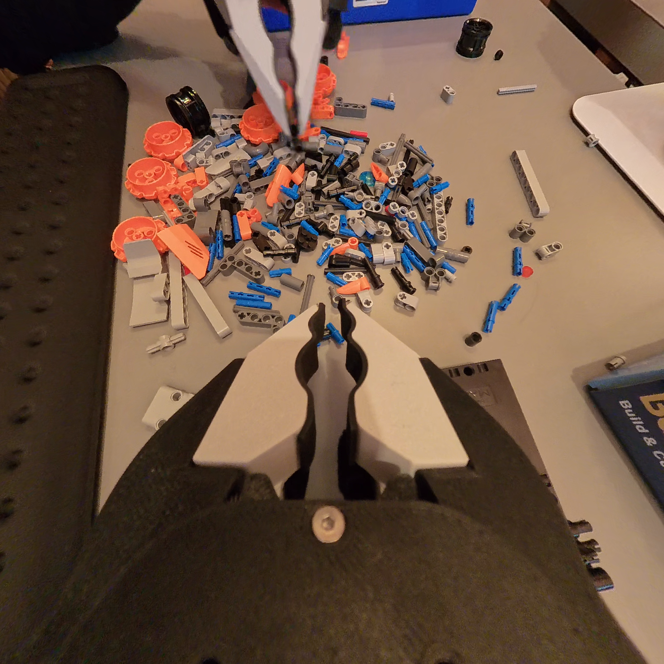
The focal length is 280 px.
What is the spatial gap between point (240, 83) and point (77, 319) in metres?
0.280

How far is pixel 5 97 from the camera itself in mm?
244

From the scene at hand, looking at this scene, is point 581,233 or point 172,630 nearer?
point 172,630

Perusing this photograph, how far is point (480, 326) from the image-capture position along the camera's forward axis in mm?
188

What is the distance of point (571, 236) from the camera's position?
0.216m

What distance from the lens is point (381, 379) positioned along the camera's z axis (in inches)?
3.39

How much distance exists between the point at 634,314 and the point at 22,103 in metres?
0.511

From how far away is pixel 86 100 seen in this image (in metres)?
0.243

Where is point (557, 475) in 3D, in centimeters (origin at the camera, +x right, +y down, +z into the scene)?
(12.5, 8.0, 15.5)

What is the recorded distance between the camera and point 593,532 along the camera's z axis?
0.145m

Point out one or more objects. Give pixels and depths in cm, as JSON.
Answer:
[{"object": "blue booklet", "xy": [637, 427], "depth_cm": 14.7}, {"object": "table", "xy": [467, 117], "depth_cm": 26.9}, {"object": "dark grey flat plate", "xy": [485, 392], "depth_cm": 14.7}, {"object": "blue box", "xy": [406, 12], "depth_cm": 32.7}]

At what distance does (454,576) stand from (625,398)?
172 mm

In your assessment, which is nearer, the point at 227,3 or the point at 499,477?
the point at 499,477

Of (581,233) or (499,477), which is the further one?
(581,233)

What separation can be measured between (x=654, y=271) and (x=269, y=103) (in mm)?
310

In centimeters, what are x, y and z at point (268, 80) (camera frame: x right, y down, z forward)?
(-4.4, -17.6, 19.5)

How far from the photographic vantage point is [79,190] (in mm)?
205

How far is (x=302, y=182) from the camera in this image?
23.1 centimetres
